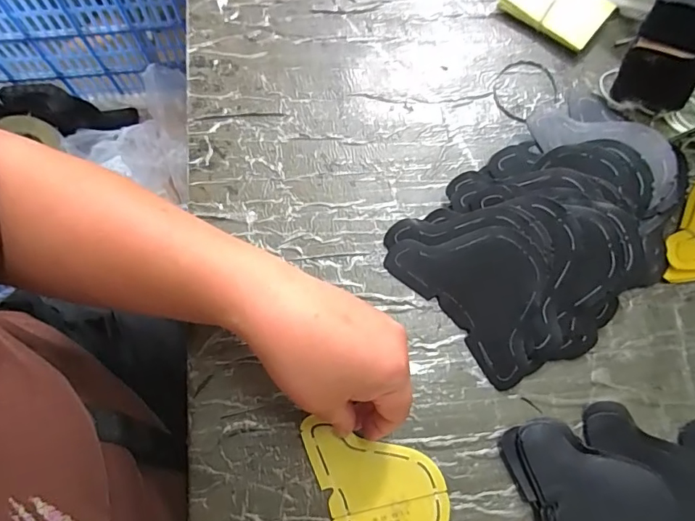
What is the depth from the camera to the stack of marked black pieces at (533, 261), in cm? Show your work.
Opposite edges: (453, 324), (659, 132)
Real size parallel to the image plane ~ 21.4 cm
Apparent size = sqrt((659 - 453)**2 + (324 - 132)**2) = 282 px
Focal length ~ 470 px
Distance from the camera = focal length * real size / apparent size = 470 * 21.4 / 282 = 35.7 cm
